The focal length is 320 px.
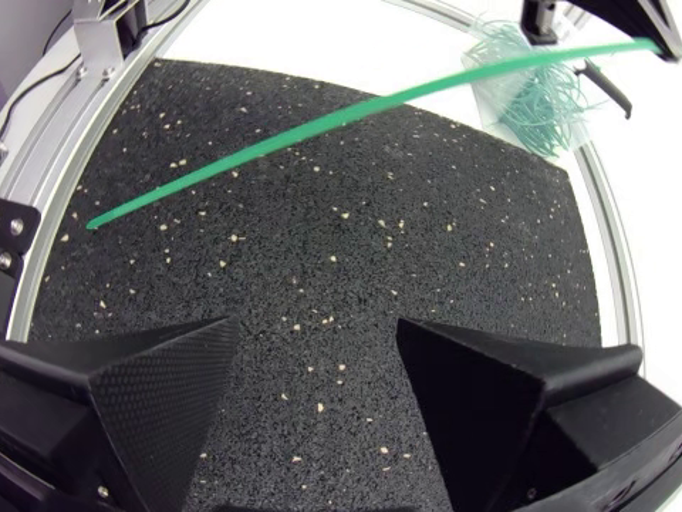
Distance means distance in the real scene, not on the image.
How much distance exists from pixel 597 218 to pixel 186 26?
69.2cm

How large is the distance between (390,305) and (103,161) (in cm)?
27.8

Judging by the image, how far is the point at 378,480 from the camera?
19.4 cm

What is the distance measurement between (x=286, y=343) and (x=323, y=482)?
0.11m

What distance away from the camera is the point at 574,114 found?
0.31 m

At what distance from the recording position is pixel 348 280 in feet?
0.80

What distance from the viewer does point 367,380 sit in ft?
0.72

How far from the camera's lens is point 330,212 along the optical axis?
0.26 m

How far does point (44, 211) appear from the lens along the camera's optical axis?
17.2 centimetres

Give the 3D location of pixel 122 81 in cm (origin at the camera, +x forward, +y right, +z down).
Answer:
(23.5, -21.8, -17.4)

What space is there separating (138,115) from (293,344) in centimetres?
25.6

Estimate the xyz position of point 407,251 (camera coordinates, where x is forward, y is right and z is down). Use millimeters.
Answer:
(267, 55, -4)

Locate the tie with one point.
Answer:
(309,130)

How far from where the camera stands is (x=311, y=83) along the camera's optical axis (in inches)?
12.36

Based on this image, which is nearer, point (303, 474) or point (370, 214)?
point (303, 474)

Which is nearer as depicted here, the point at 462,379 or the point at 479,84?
the point at 462,379

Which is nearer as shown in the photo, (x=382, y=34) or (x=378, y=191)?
(x=378, y=191)

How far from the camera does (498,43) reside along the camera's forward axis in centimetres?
33.5
